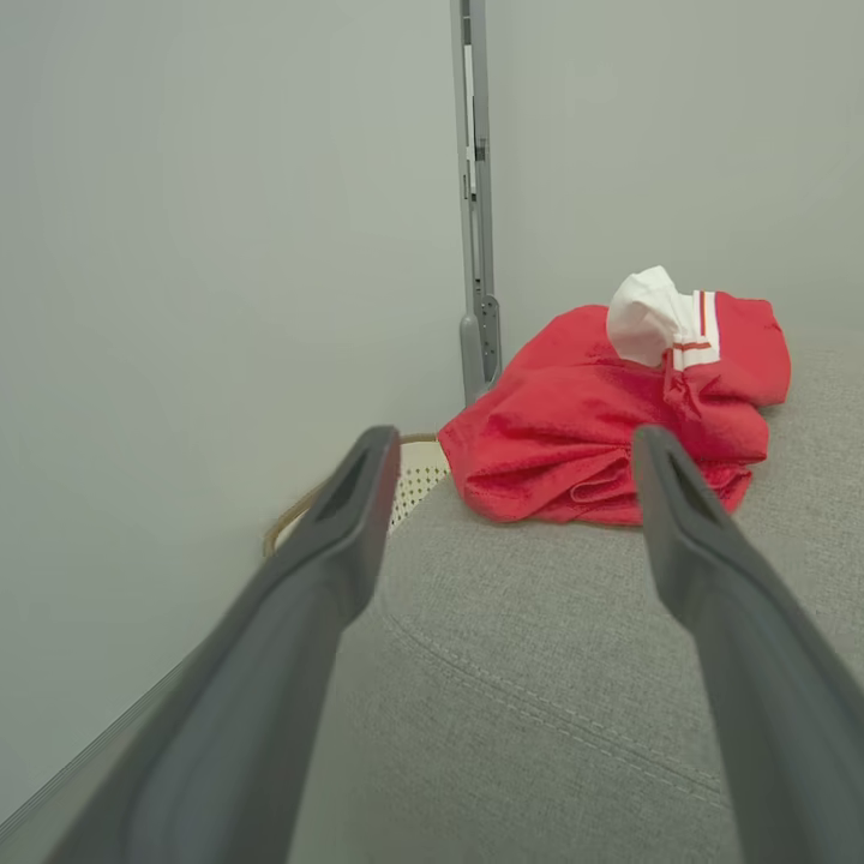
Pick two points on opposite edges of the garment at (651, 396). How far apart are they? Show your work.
True size: about 19.7 cm
Edges: (487, 391), (784, 401)
Size in pixels = sqrt((784 - 487)^2 + (401 - 391)^2) = 297 px
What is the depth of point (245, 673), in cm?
6.3
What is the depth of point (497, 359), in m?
1.128
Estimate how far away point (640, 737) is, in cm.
24.6
